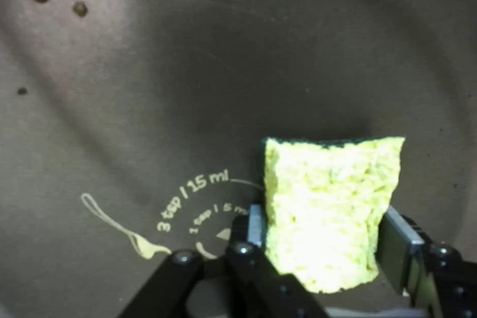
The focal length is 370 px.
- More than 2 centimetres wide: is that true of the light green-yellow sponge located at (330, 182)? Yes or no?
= yes
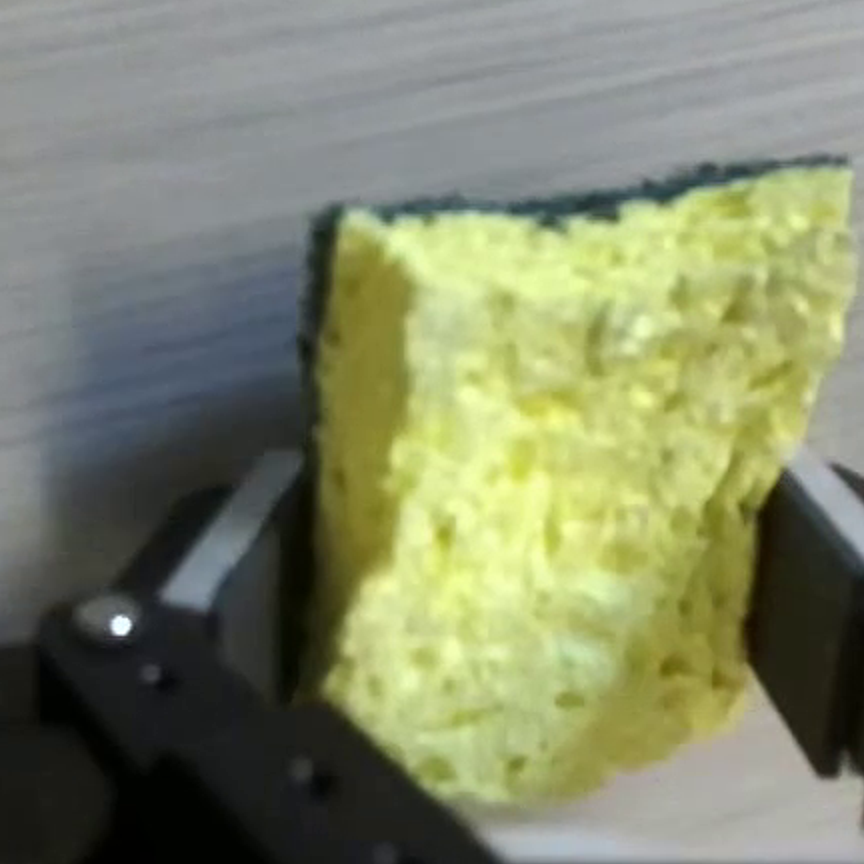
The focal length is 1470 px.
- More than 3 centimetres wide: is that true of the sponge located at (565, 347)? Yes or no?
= yes
